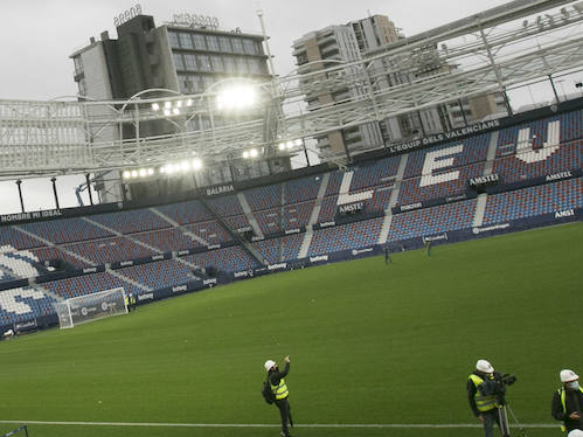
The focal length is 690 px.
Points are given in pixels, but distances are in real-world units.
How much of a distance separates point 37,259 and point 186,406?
40.3 metres

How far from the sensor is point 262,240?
63.8 metres

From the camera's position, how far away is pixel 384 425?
1297 cm

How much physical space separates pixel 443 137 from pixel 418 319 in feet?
139

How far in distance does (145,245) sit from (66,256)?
7.51 m

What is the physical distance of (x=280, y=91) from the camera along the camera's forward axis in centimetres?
4682

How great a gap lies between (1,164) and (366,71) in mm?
24442

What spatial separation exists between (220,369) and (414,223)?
3587 centimetres

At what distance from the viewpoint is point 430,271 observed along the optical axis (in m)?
34.4

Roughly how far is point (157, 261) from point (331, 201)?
53.9 feet

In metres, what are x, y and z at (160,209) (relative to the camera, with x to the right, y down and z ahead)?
(-13.14, -0.87, 67.19)

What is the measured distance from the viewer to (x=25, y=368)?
86.9ft

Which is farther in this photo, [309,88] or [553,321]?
[309,88]

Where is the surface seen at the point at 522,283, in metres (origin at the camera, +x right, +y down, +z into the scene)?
(7.24, 1.91, 26.21)

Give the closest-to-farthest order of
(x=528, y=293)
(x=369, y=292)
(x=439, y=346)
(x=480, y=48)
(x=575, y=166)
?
(x=439, y=346) < (x=528, y=293) < (x=369, y=292) < (x=480, y=48) < (x=575, y=166)

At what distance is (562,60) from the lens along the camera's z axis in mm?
45798

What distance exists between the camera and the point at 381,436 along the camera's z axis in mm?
12441

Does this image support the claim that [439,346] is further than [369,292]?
No

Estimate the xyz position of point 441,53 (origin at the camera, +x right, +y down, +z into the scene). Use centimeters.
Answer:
(809, -967, 4166)

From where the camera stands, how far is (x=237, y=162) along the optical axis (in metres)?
78.9

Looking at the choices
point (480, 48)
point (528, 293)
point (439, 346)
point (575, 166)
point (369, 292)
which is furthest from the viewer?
point (575, 166)

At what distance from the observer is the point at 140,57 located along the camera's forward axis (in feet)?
250

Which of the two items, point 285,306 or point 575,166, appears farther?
point 575,166
